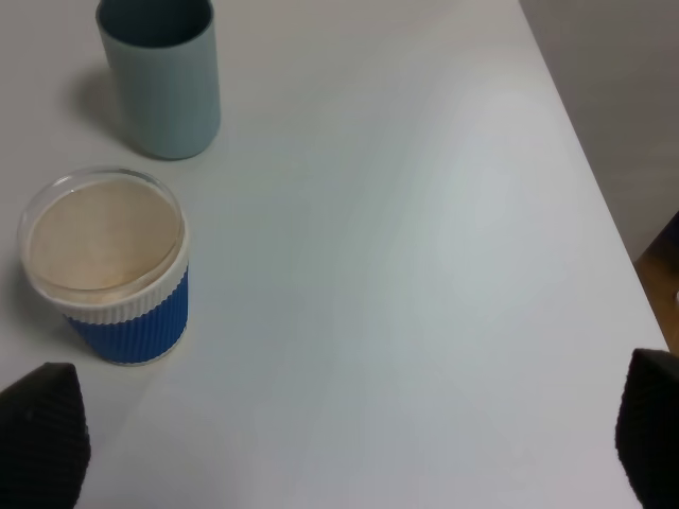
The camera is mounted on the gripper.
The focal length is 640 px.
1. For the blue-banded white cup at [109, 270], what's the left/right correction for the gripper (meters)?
Approximately 0.116 m left.
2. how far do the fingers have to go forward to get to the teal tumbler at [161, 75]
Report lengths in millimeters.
About 296 mm along the axis.
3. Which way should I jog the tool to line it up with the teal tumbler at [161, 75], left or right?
Confirmed: left.
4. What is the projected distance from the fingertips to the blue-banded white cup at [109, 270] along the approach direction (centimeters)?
Approximately 21.0 cm.
